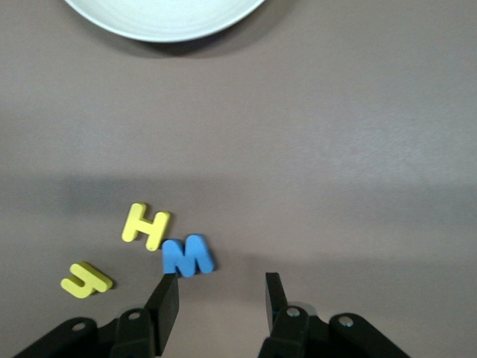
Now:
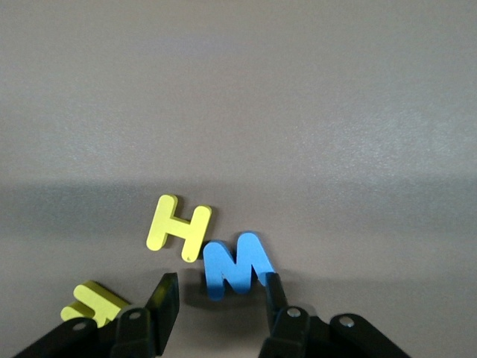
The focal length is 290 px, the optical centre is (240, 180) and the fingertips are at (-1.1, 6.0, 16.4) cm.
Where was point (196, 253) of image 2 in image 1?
[156, 245]
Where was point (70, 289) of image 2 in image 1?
[67, 266]
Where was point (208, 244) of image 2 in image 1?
[166, 240]
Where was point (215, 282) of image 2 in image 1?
[169, 267]
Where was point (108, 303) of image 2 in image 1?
[95, 278]
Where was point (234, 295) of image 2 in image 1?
[182, 278]
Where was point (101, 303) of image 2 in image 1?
[90, 277]
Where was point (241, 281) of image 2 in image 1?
[188, 268]
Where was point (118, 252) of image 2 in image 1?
[103, 241]
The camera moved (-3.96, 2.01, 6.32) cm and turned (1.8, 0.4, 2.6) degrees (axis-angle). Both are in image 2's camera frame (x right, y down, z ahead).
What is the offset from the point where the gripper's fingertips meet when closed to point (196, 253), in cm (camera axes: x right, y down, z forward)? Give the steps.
In image 1: (156, 245)
Lens distortion: small
Without the rotation = (156, 245) rotated by (-1.8, -0.4, -2.6) degrees = (156, 259)
Shift in x = 156 - 196 = -40 px
Pixels from centre = 156 - 240 = -84 px
Depth = (focal length * move right - pixels from centre * move ahead) / shift = (290 * (-3.96) - (-84) * 6.32) / (-40) = (-1148.4 - (-530.88)) / (-40) = -617.52 / (-40) = 15.4 cm
Right of the camera = (x - centre x) * depth / focal length = (196 - 240) * 15.4 / 290 = -2.3 cm
Down from the camera = (y - centre y) * depth / focal length = (253 - 180) * 15.4 / 290 = 3.9 cm
Offset = (right, down, depth) - fingertips = (-2.3, 3.9, 15.4) - (-1.1, 6.0, 16.4) = (-1.2, -2.1, -1.0) cm
If I closed now, would that point be between the fingertips? no
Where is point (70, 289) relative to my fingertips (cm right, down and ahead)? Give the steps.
In image 1: (67, 266)
Lens distortion: small
Without the rotation = (67, 266) rotated by (-1.8, -0.4, -2.6) degrees = (67, 284)
Shift in y = 284 - 289 = -5 px, too small to triangulate
Depth by eye: about 16.8 cm
Right of the camera: about -10.0 cm
Down from the camera: about 6.4 cm
Offset = (right, down, depth) - fingertips = (-10.0, 6.4, 16.8) - (-1.1, 6.0, 16.4) = (-8.9, 0.4, 0.4) cm
If I closed now, would that point be between the fingertips? no
